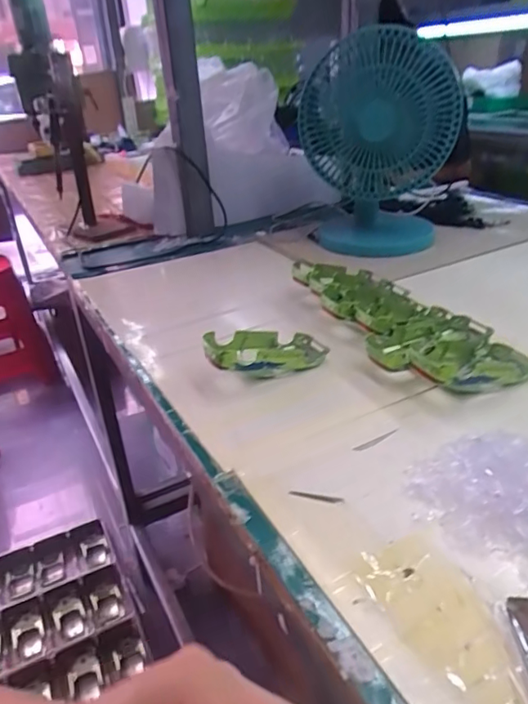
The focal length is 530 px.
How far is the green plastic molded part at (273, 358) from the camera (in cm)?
55.3
